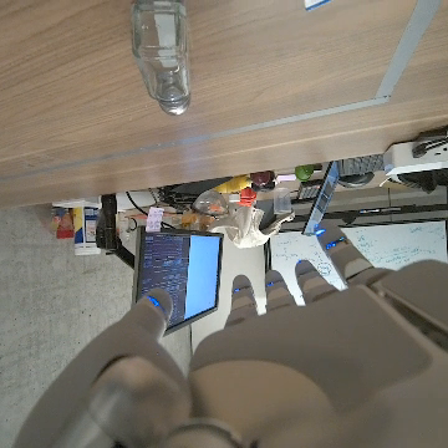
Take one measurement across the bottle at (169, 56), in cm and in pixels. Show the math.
Actual span: about 3.8 cm
Opposite edges: (136, 58), (188, 56)
Span in the image = sqrt((188 - 136)^2 + (58 - 56)^2) = 52 px
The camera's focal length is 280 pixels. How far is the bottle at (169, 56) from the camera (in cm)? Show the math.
Depth = focal length * actual span / span in the image = 280 * 3.8 / 52 = 20.5 cm
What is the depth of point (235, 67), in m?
0.277
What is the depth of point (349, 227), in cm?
202.0
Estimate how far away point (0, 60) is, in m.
0.249
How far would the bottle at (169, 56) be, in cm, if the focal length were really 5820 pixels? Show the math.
Depth = focal length * actual span / span in the image = 5820 * 3.8 / 52 = 425.3 cm
